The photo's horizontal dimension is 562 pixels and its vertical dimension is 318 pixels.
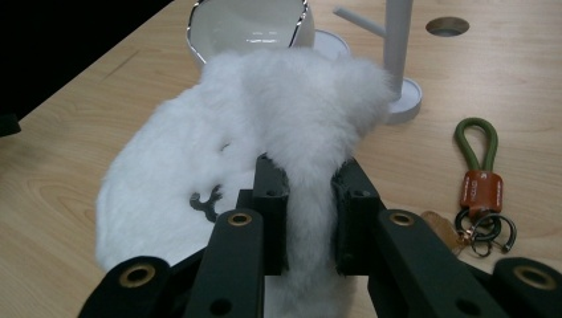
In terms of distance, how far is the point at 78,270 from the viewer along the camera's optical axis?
25.6 cm

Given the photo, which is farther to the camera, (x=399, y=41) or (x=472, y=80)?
(x=472, y=80)

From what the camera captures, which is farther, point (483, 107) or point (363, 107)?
point (483, 107)

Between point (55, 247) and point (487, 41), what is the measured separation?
51.8 centimetres

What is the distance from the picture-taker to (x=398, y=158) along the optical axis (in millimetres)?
261

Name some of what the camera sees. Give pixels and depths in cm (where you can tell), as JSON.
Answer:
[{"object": "white peg stand", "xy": [399, 60], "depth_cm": 25.0}, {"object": "fluffy white bear-face plush", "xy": [253, 151]}, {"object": "green-looped leather keychain", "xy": [479, 180], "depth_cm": 21.9}]

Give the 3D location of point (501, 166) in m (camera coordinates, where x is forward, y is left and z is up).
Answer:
(0.236, -0.183, -0.006)

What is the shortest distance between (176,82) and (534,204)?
42.3cm

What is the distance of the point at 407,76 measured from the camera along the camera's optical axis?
12.92 inches

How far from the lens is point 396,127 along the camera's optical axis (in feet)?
0.929

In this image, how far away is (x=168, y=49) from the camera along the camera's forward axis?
1.609 feet

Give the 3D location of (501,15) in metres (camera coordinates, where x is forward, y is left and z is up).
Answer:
(0.363, -0.281, 0.182)

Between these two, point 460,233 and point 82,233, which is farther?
point 82,233

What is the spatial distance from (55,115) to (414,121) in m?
0.496

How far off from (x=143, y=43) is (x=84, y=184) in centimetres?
32.0

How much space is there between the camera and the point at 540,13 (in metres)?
0.349

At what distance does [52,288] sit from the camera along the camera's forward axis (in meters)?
0.250

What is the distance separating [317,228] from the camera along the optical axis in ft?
0.265
